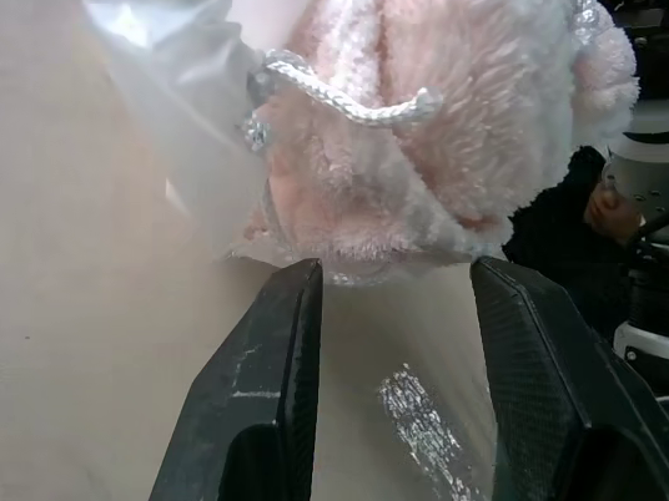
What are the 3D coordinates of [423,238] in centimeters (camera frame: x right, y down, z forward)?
(1.8, -0.2, 9.8)

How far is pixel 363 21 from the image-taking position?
86 millimetres

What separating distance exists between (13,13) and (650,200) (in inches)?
10.86

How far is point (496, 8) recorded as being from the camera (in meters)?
0.082

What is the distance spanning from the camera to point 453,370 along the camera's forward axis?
0.970 ft

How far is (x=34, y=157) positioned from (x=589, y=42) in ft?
0.486

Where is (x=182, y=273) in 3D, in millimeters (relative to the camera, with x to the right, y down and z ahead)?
(-51, 8, 167)

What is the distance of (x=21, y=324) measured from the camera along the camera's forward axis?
122mm

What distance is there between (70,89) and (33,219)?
0.057 meters

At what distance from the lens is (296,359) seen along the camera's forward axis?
0.068m

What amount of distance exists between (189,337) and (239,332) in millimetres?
90

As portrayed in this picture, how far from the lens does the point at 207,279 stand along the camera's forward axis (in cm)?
17.4

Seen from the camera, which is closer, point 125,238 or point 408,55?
point 408,55

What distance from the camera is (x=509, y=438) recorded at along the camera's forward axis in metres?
0.075

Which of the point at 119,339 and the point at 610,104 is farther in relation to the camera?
the point at 119,339

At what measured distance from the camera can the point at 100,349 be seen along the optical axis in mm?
133

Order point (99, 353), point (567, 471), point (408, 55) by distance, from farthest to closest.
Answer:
point (99, 353)
point (408, 55)
point (567, 471)

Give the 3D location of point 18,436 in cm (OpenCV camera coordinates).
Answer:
(-7.0, 4.1, 11.1)

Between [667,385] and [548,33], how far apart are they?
0.258m

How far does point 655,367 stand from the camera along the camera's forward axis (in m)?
0.264

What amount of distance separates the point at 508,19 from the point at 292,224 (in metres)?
0.061

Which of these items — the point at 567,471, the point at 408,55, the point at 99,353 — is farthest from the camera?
the point at 99,353
